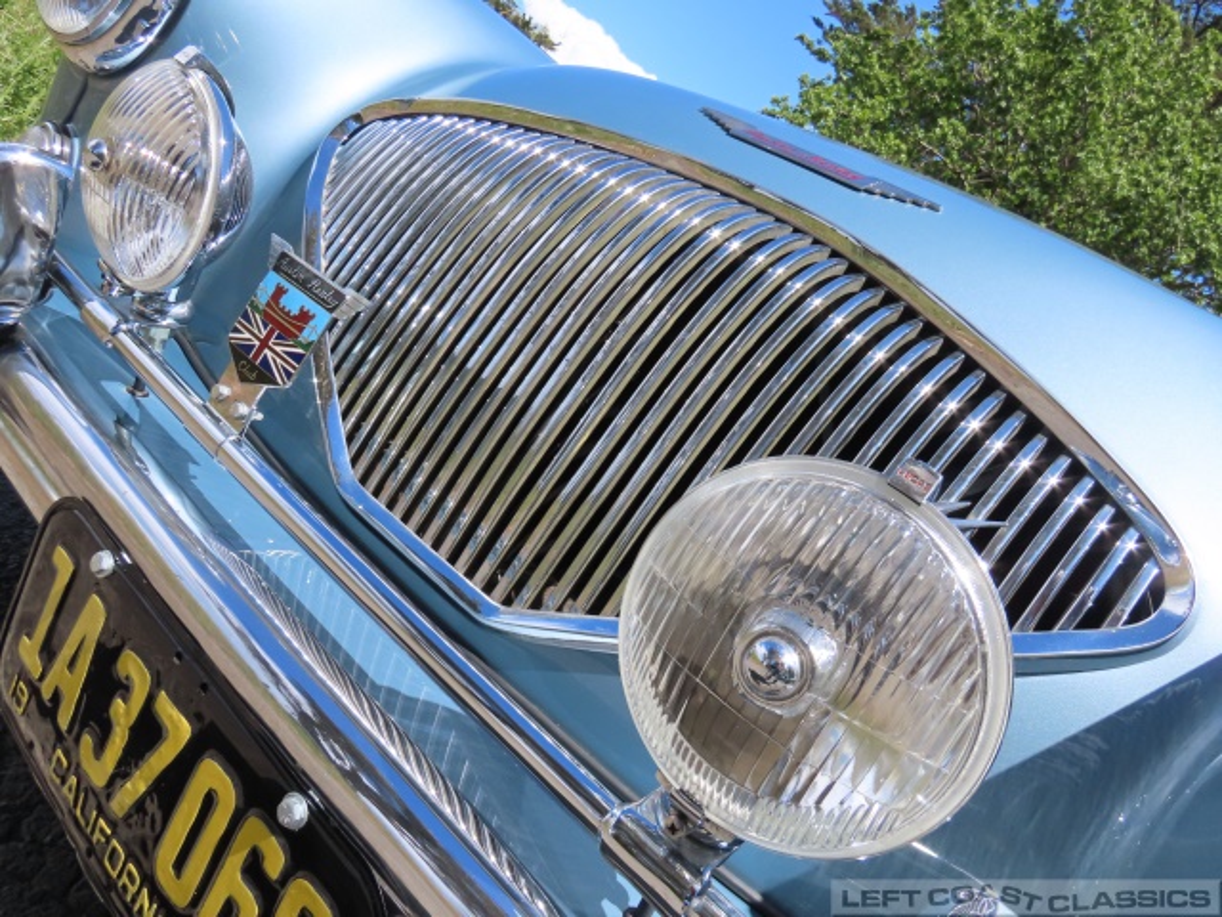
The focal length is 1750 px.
<question>Say whether the chrome grille surround is located less than 440 mm from the camera that shot this. Reply YES or NO.</question>
<answer>NO</answer>
<question>At what distance from the camera does the austin healey badge near (277, 331) appear? Answer in a sentence.</question>
<answer>The z-distance from the camera to the austin healey badge near (277, 331) is 1078 mm.</answer>
<question>Depth estimate for pixel (42, 430), please. Answer in a sentence.</question>
<answer>Measured from the camera, pixel (42, 430) is 1076 mm away.</answer>
